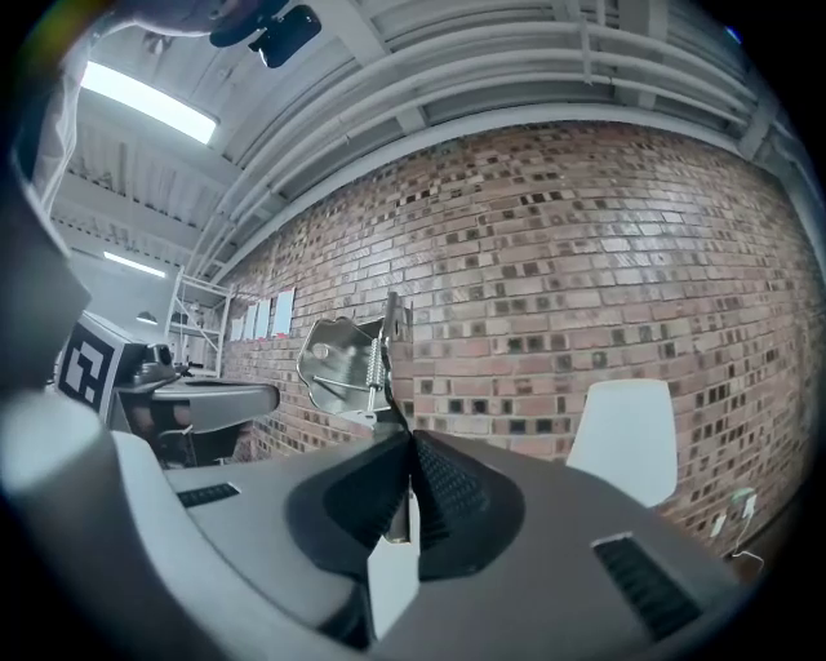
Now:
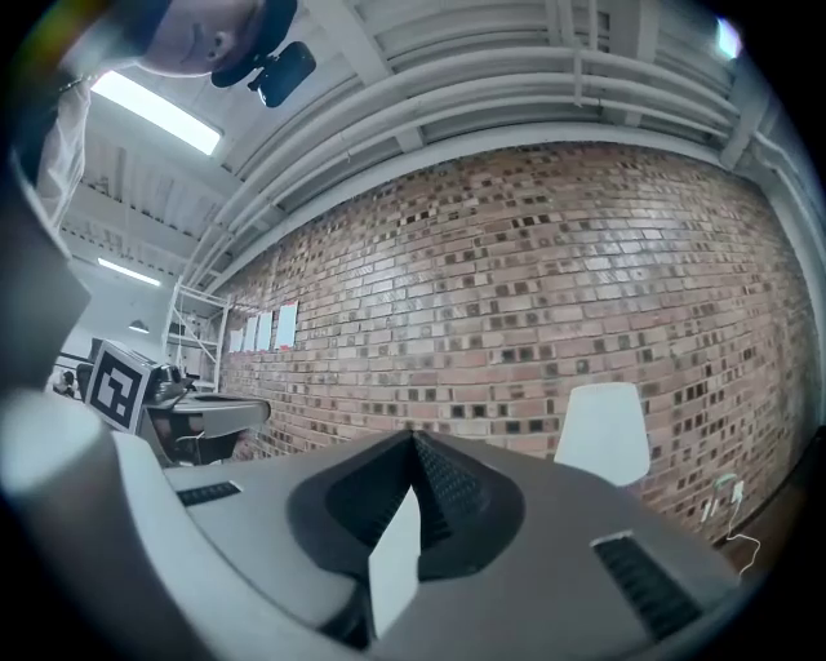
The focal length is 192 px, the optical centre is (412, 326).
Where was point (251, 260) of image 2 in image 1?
[253, 248]
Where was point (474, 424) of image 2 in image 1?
[473, 420]
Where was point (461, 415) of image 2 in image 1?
[459, 410]
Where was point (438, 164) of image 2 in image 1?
[441, 143]
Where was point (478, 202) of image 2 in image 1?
[483, 178]
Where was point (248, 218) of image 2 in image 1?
[249, 207]
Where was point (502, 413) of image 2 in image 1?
[506, 410]
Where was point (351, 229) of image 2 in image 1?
[350, 212]
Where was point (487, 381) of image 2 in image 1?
[490, 373]
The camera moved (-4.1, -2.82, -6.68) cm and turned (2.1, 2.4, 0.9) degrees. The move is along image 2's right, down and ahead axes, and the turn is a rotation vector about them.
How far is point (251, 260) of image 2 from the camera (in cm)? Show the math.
Match in image 1: (253, 248)
Lens distortion: too large to triangulate
Depth ≈ 165.7 cm
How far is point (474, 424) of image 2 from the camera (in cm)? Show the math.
Match in image 1: (473, 420)
Lens distortion: small
With the camera's turn undone = (473, 420) rotated by (-2.1, -2.4, -0.9) degrees = (467, 427)
Disparity in x = 467 − 474 = -7 px, too small to triangulate
Depth ≈ 59.0 cm
